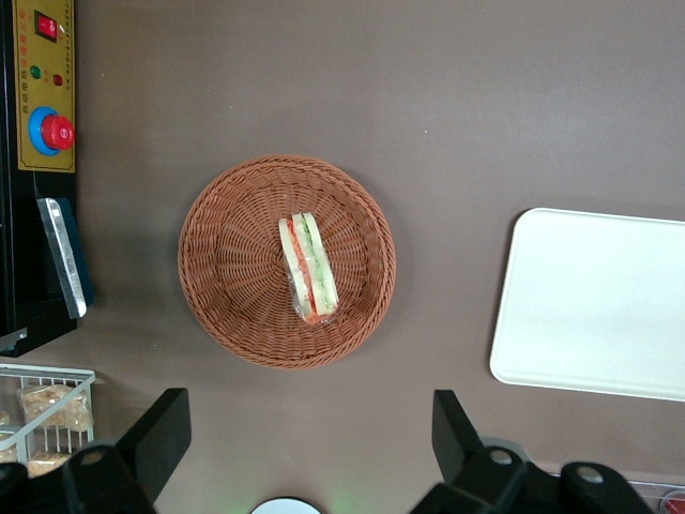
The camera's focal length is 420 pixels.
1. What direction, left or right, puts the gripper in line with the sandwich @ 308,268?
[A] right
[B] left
[B] left
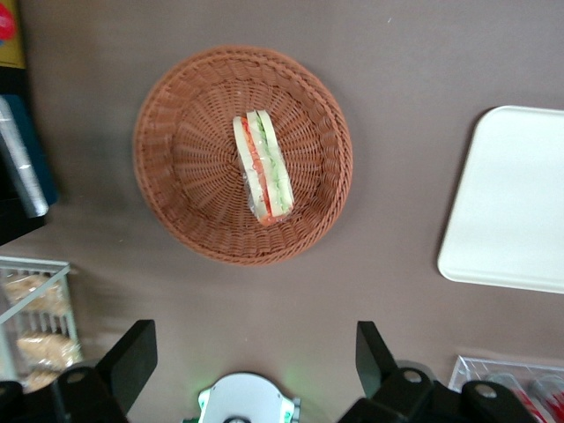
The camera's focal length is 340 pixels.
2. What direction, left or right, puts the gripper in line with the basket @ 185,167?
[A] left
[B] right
[A] left
